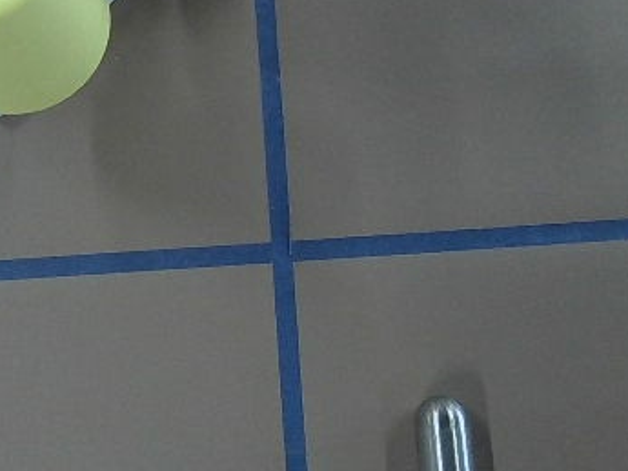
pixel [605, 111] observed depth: 16.2 inches
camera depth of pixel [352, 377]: 15.6 inches
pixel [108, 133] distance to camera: 15.8 inches
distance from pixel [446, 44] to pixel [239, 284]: 6.0 inches
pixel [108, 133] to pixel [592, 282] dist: 9.4 inches
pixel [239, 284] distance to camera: 15.6 inches
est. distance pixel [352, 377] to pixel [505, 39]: 7.0 inches
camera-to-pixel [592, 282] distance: 15.9 inches
